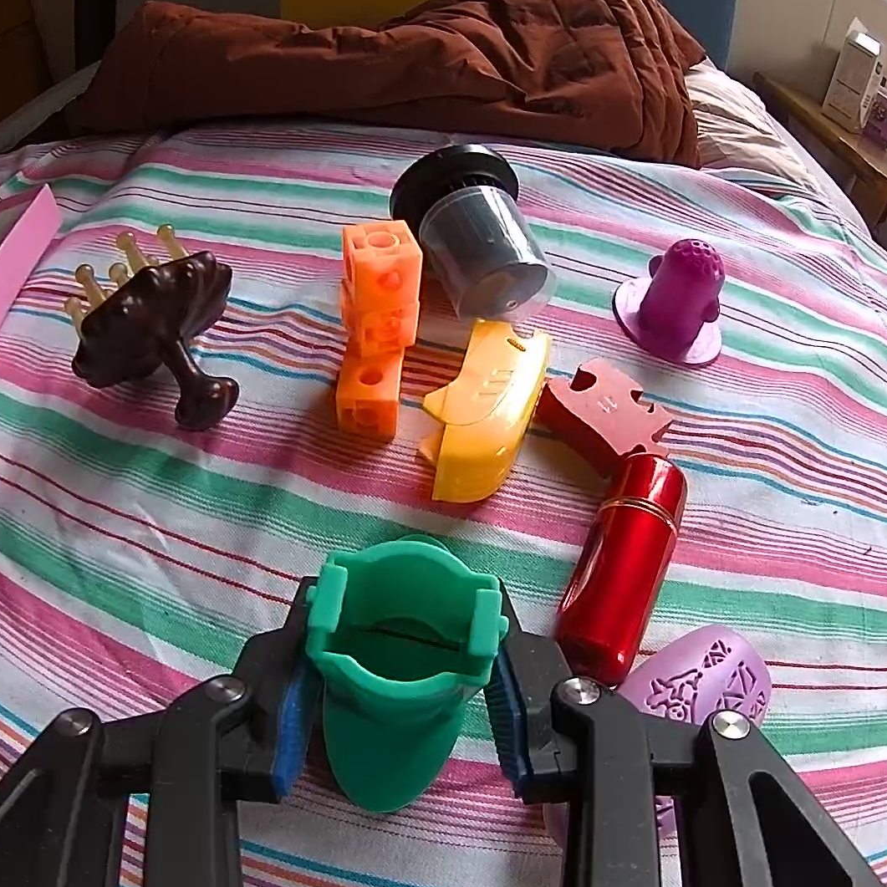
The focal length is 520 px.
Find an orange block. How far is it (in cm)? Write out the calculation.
Location: (368, 379)
Edge pixels: (364, 433), (371, 357)
Size in the image = sqrt((371 - 364)**2 + (433 - 357)**2) = 76 px
True size ~ 2.4 cm
Depth = focal length * true size / size in the image = 520 * 2.4 / 76 = 16.4 cm
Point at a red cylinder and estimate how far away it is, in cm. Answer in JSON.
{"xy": [633, 537], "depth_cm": 12.8}
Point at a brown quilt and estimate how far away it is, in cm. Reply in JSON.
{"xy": [563, 47], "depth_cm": 28.7}
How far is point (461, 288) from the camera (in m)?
0.178
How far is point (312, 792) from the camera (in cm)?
10.8
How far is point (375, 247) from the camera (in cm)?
14.2
